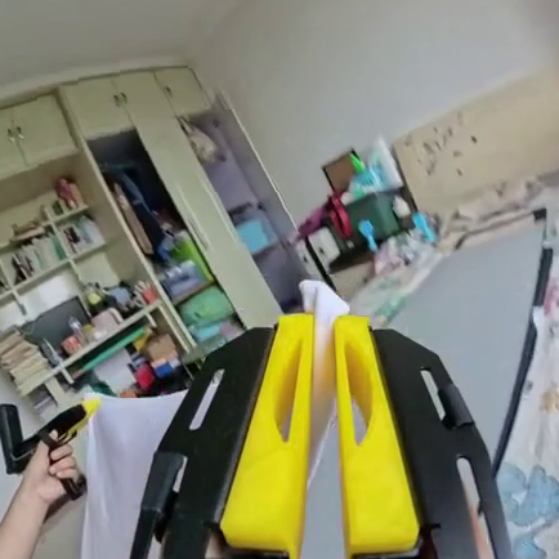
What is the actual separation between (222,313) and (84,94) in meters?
2.743

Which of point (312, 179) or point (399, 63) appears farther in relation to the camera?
point (312, 179)

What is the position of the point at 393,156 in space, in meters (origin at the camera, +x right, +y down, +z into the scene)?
(0.994, -1.132, 3.074)

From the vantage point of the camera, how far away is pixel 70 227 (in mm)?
3523

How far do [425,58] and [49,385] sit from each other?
14.121 feet

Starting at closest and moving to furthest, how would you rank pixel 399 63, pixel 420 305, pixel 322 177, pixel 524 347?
pixel 524 347
pixel 420 305
pixel 399 63
pixel 322 177

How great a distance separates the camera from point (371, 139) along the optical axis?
320.1 centimetres

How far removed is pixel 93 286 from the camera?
11.697 feet

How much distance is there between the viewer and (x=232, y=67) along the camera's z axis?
12.500ft

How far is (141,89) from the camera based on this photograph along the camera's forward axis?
3.608 meters

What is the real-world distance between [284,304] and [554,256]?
11.476ft

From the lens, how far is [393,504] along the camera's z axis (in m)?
0.057

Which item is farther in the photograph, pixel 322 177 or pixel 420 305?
pixel 322 177

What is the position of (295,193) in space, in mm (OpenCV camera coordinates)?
(167, -959, 3997)

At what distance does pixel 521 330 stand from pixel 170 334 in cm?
334.7

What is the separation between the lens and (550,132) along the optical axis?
2137 millimetres

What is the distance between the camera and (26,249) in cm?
323.8

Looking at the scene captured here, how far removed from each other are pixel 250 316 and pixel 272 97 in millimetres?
2389

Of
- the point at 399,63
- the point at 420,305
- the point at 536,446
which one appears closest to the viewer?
the point at 536,446

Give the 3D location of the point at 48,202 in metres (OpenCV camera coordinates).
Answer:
(-2.452, -0.864, 3.436)

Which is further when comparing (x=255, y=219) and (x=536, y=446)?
(x=255, y=219)

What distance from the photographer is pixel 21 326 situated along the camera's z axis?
3.090 m

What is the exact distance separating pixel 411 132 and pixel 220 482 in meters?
3.321
